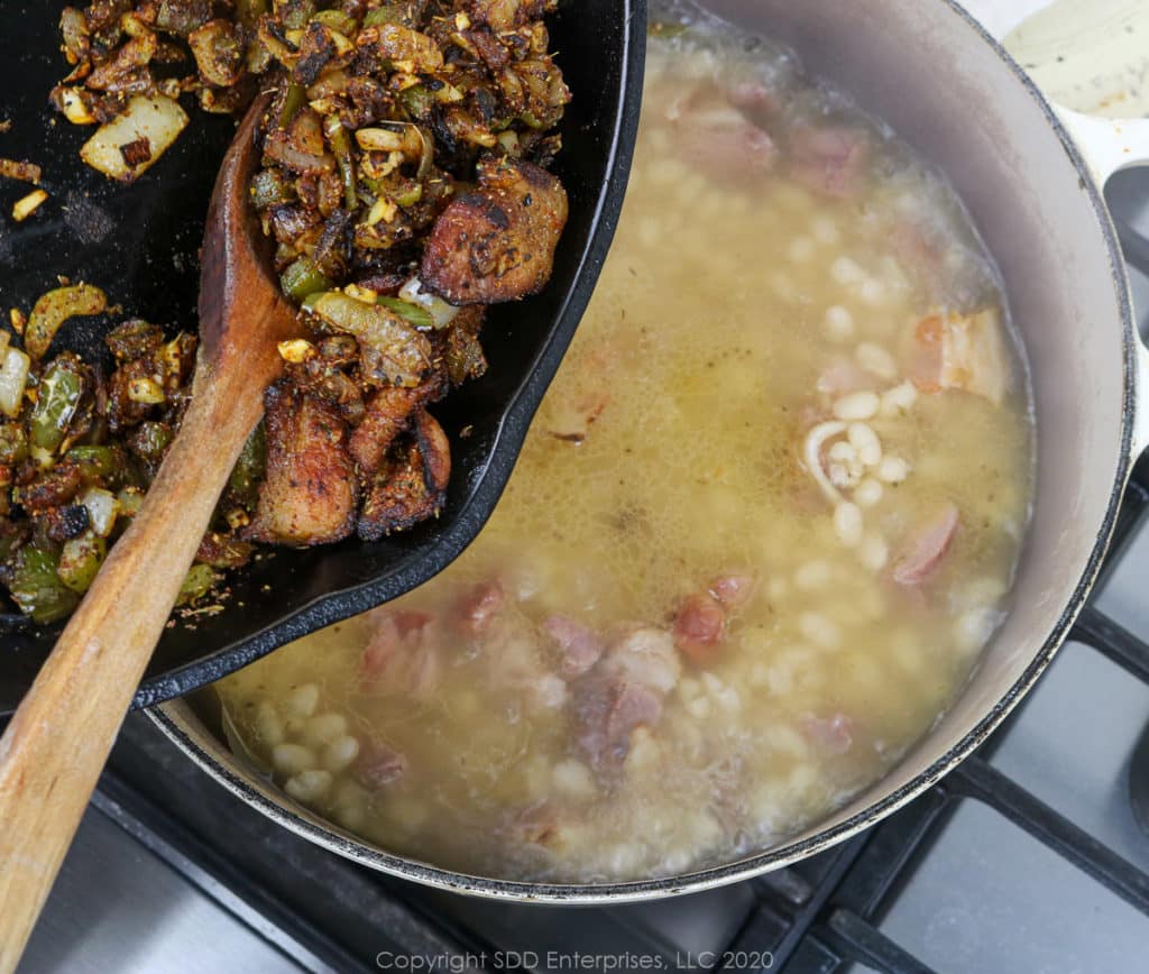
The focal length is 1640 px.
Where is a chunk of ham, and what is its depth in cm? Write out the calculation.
Pixel: (496, 236)
Edge pixels: (444, 297), (549, 174)
Size in the image = sqrt((549 - 444)^2 + (297 - 174)^2) = 162 px
True size ≈ 4.0 cm
Depth = focal length * true size / size in the image = 1640 * 4.0 / 162 = 40.5 cm
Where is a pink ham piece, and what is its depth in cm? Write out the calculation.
Pixel: (624, 694)
Edge pixels: (588, 759), (660, 630)
Size in the image = sqrt((660 - 588)^2 + (759 - 630)^2) = 148 px
True size ≈ 4.4 cm
Depth = focal length * true size / size in the image = 1640 * 4.4 / 148 = 48.8 cm
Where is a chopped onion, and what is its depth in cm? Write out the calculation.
Pixel: (137, 132)
Edge pixels: (92, 166), (178, 106)
Size in the image = sqrt((178 - 92)^2 + (166 - 106)^2) = 105 px
True size ≈ 2.8 cm
Depth = focal length * true size / size in the image = 1640 * 2.8 / 105 = 43.7 cm
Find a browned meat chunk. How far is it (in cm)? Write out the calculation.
Pixel: (304, 474)
Edge pixels: (302, 393), (306, 543)
Size in the image = sqrt((306 - 302)^2 + (543 - 393)^2) = 150 px
True size ≈ 3.7 cm
Depth = focal length * true size / size in the image = 1640 * 3.7 / 150 = 40.5 cm
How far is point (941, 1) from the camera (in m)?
0.488
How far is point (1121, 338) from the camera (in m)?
0.468
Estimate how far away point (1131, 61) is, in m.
0.568
